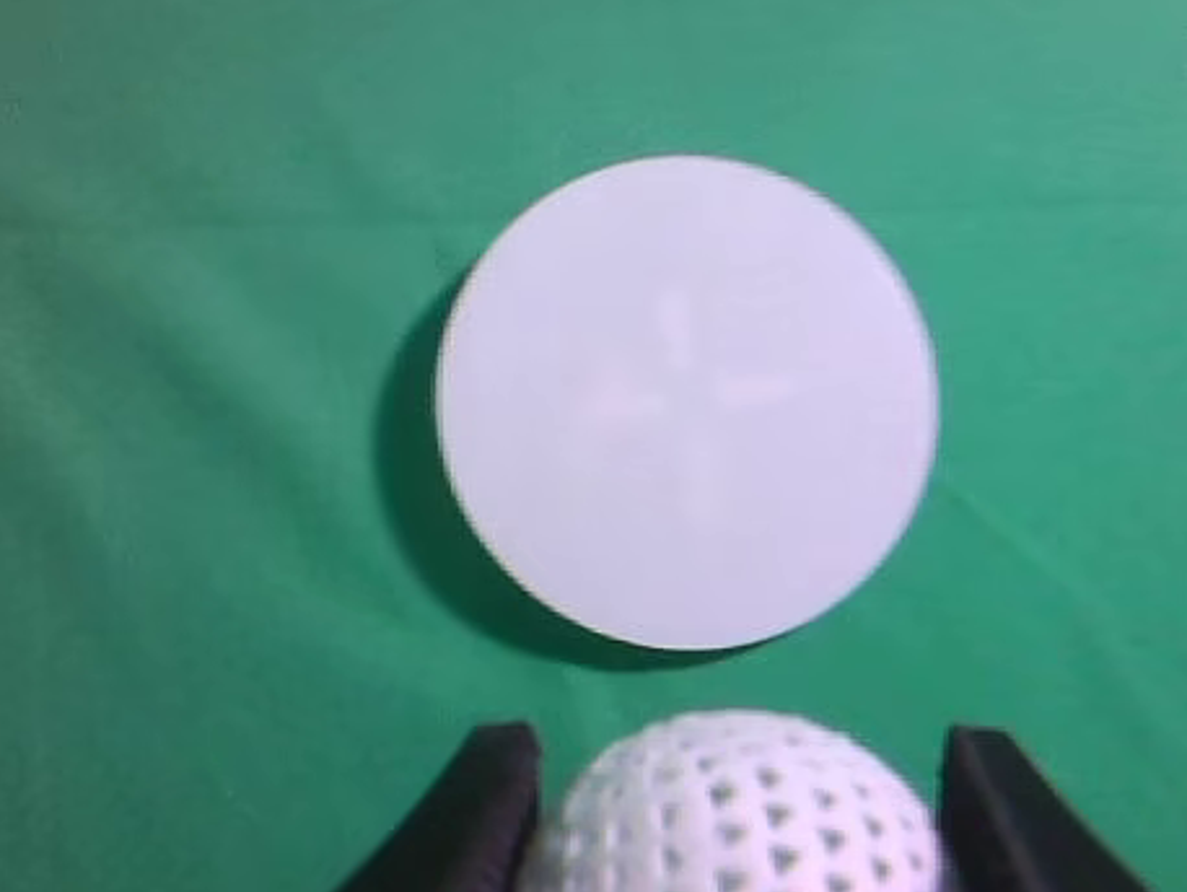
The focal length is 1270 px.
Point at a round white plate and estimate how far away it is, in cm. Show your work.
Position in the image: (688, 400)
Opposite edges: (510, 225), (864, 579)
Size in pixels = √((864 - 510)² + (579 - 225)²) = 501 px
Actual size ≈ 12.6 cm
Distance = focal length × actual size / size in pixels = 1270 × 12.6 / 501 = 31.9 cm
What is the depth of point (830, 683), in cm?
30.2
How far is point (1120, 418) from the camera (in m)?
0.301
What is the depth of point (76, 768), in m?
0.329
